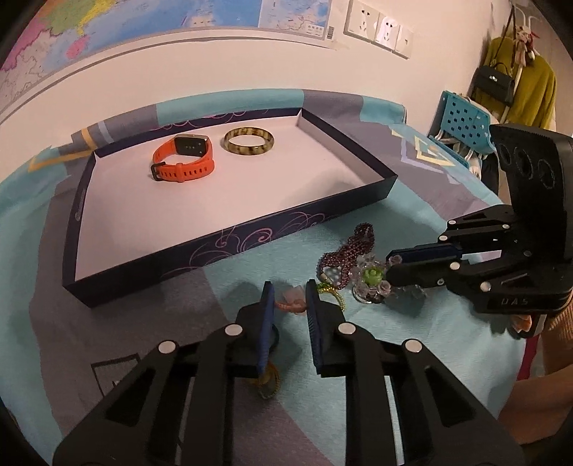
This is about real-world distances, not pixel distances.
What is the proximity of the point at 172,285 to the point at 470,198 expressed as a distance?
42.4 cm

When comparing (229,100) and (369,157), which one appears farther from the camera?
(229,100)

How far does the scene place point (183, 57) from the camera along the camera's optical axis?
21.6 cm

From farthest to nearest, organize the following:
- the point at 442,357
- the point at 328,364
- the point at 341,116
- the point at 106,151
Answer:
the point at 341,116, the point at 106,151, the point at 442,357, the point at 328,364

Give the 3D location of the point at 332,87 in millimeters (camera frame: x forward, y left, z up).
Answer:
(383, -93, 299)

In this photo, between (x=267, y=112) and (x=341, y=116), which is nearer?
(x=267, y=112)

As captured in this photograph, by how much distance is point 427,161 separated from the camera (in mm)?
325

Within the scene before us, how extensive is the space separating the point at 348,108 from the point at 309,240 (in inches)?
15.33

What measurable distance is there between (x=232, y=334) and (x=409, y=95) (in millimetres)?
744

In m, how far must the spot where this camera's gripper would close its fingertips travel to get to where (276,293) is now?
0.012

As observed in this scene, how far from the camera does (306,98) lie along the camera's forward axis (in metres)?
0.356

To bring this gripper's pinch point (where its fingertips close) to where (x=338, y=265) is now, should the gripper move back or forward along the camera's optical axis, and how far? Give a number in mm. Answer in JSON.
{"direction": "forward", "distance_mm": 27}

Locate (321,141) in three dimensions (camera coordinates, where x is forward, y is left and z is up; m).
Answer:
(0.285, -0.046, 0.124)

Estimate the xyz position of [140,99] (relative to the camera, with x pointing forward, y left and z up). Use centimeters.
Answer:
(22.4, 21.5, 19.0)

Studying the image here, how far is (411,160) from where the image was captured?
311 millimetres

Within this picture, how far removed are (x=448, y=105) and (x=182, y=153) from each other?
0.930 metres

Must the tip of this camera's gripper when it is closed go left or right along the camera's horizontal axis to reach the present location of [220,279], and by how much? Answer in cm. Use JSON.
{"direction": "left", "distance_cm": 4.5}

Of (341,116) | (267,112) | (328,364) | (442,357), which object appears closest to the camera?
(328,364)

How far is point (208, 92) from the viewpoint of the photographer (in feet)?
0.911

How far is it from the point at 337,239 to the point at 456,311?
128 mm

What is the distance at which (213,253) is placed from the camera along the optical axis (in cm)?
13.7

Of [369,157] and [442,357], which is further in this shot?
[369,157]

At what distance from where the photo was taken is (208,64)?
244 millimetres

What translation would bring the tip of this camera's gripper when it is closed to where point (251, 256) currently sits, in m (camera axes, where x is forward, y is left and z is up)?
(0.024, 0.026, 0.017)

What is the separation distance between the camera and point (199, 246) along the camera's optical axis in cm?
12.4

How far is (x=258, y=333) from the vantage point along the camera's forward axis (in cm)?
7.8

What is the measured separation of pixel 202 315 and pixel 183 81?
1.038ft
